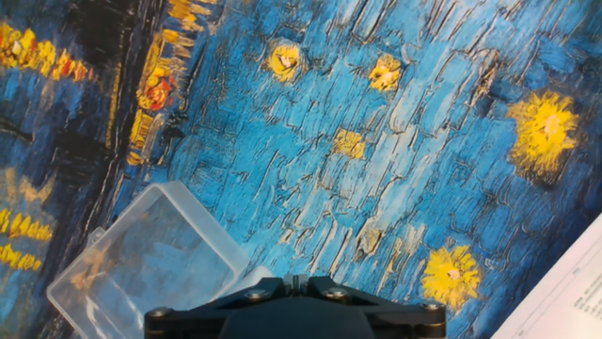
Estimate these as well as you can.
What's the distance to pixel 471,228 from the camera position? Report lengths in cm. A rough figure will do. 31 centimetres
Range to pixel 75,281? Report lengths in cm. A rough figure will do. 34 centimetres
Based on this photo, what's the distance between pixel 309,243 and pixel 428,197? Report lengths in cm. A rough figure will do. 9 centimetres
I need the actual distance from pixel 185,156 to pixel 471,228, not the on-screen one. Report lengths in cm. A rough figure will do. 22 centimetres
